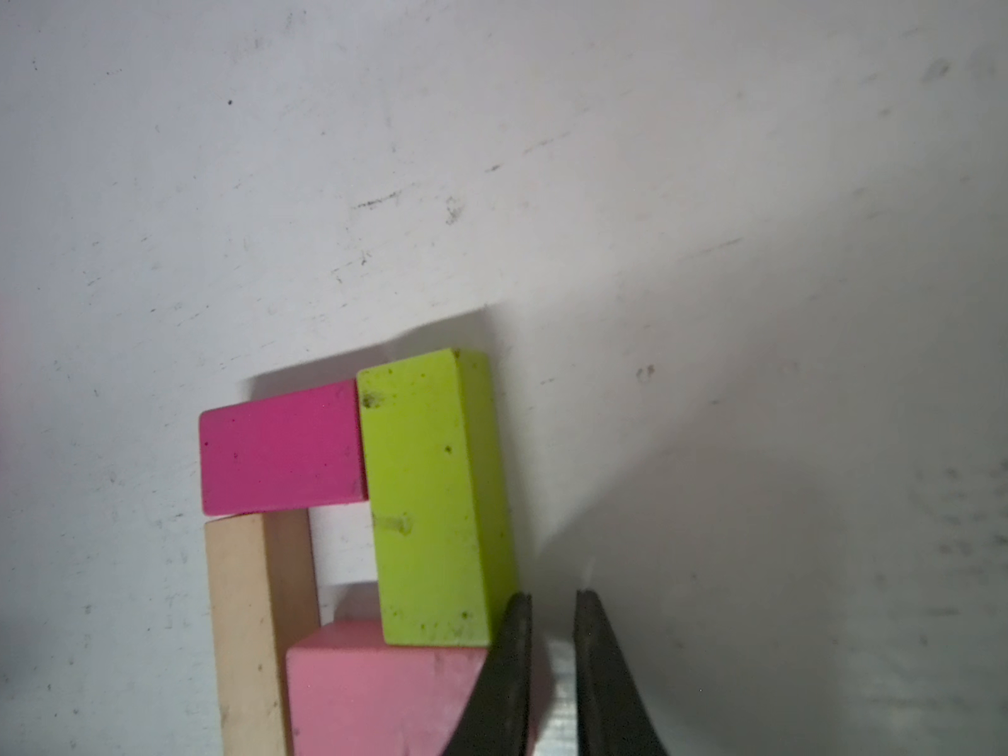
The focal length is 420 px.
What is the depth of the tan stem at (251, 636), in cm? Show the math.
Actual size ≈ 2.8 cm
Edges: (214, 639), (314, 631)
Size in pixels = sqrt((314 - 214)^2 + (639 - 631)^2) = 100 px
Depth = focal length * actual size / size in pixels = 420 * 2.8 / 100 = 11.8 cm
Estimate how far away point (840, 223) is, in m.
0.084
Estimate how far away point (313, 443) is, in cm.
10.9
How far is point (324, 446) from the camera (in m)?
0.108
